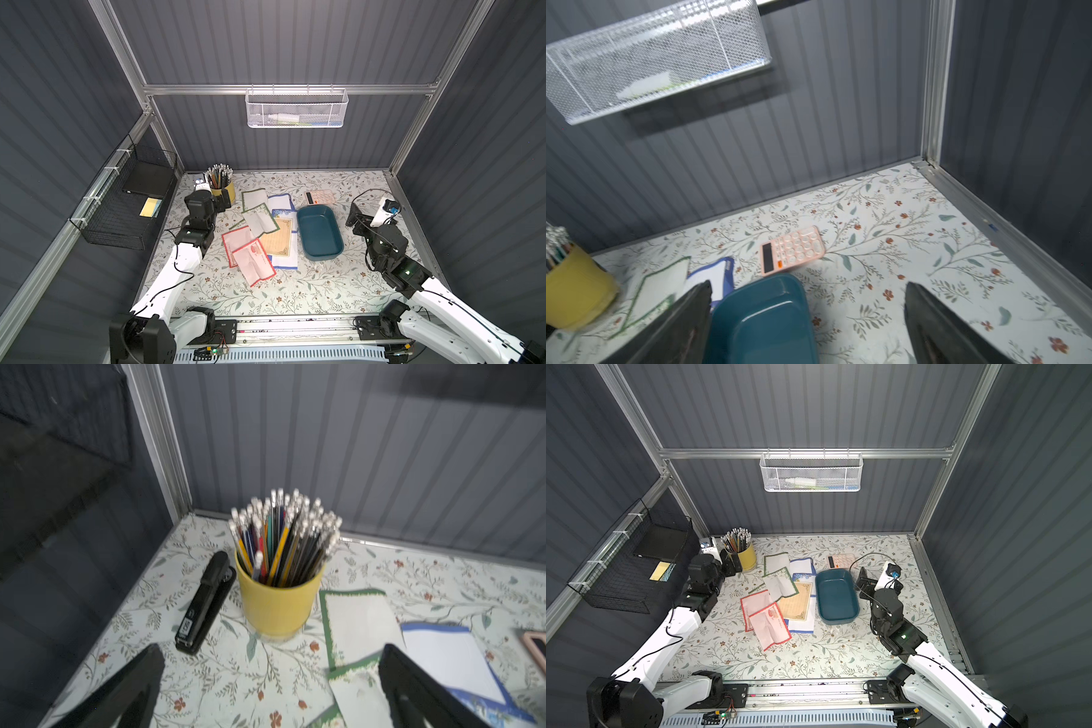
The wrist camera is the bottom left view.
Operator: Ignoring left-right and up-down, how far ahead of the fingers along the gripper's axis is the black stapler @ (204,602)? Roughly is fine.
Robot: 0.20 m
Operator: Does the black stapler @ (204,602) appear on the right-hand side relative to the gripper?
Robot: no
